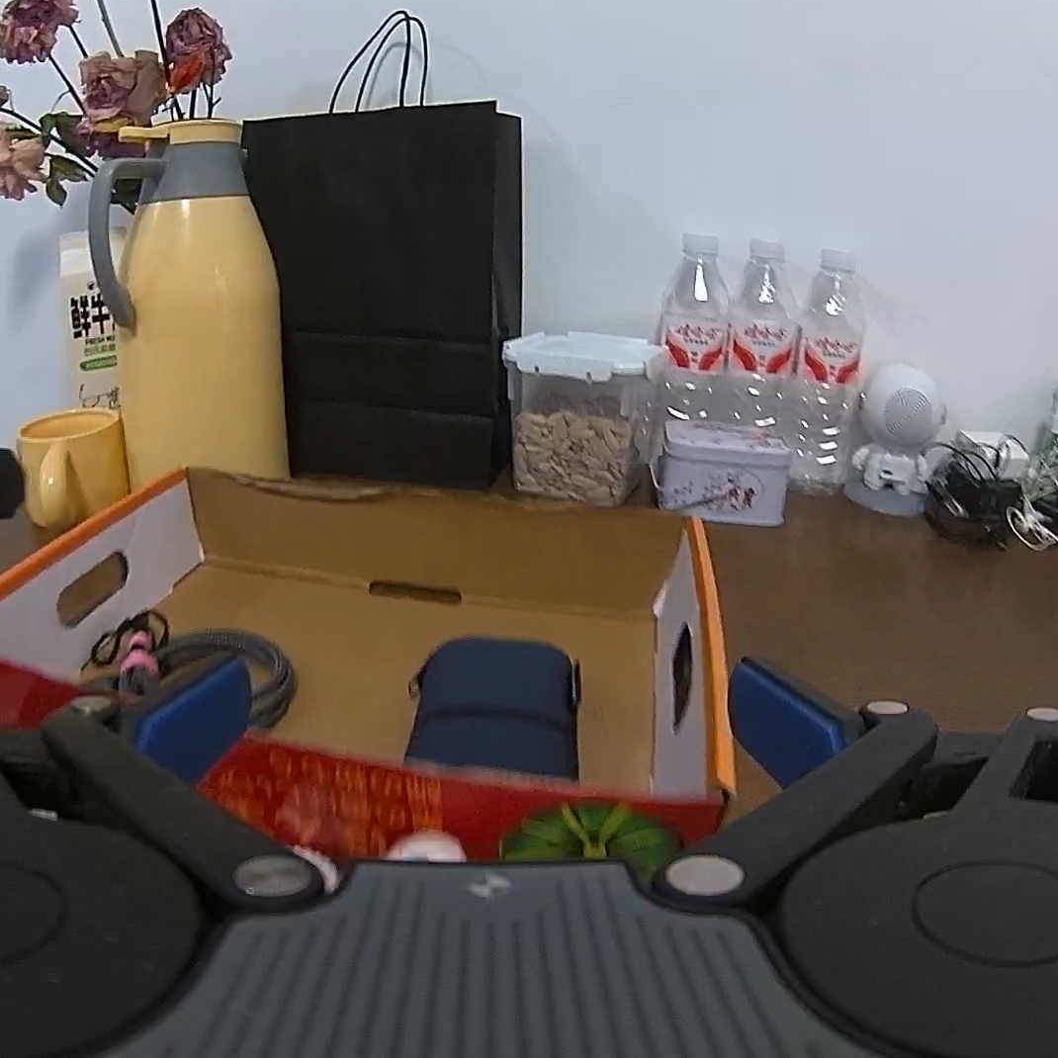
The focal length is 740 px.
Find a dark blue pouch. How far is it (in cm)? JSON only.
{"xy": [496, 703], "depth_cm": 29.7}
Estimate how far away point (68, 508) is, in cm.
48.2
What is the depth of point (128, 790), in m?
0.067
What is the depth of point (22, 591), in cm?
30.5
